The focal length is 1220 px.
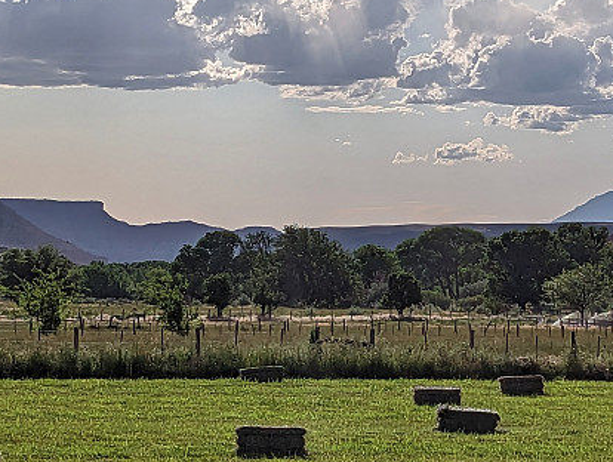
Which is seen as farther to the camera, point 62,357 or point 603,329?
point 603,329

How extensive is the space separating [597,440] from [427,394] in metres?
6.71

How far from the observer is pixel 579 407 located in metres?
26.6

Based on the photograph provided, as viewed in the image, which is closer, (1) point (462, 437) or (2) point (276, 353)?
(1) point (462, 437)

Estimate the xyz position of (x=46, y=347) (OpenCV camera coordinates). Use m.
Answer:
(-7.96, 3.59, 38.14)

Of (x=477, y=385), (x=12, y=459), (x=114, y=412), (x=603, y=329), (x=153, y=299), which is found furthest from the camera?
(x=603, y=329)

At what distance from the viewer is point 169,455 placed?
60.9 feet

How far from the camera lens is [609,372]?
36.5 meters

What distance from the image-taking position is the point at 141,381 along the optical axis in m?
34.3

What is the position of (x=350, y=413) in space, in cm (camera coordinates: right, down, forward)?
(90, 377, 2500)

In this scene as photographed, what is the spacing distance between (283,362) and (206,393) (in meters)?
6.99

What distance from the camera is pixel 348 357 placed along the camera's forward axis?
36.9 m

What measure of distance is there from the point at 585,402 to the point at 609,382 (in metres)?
7.26

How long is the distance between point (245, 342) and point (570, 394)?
68.5 ft

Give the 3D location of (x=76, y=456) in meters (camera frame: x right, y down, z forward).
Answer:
(-3.42, 3.38, 18.42)

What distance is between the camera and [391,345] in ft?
132

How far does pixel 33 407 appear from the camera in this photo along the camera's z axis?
26234 mm

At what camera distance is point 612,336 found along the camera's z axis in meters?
63.6

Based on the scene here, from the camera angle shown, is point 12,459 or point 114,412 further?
point 114,412

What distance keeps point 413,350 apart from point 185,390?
9927mm

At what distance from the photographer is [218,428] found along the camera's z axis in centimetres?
2204

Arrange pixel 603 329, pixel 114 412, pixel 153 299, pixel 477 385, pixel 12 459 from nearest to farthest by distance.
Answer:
1. pixel 12 459
2. pixel 114 412
3. pixel 477 385
4. pixel 153 299
5. pixel 603 329

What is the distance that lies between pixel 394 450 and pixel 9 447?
6004 millimetres
